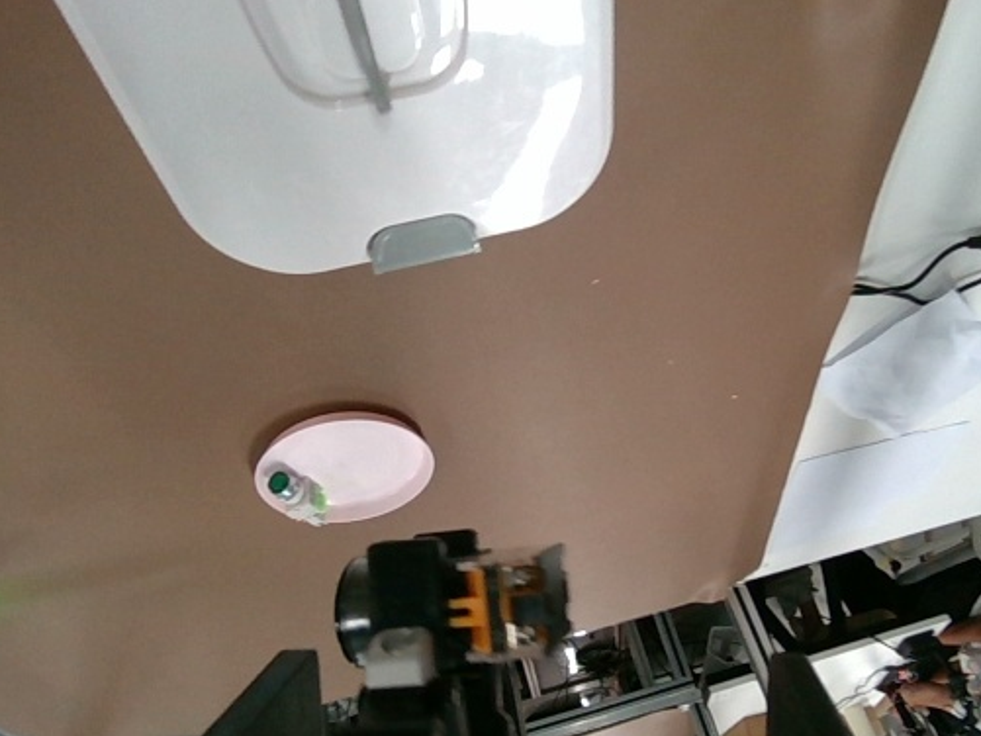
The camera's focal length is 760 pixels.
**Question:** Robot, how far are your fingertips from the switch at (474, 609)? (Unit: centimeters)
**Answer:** 13.1

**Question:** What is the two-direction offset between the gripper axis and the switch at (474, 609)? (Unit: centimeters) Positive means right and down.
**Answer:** -3.5, 2.6

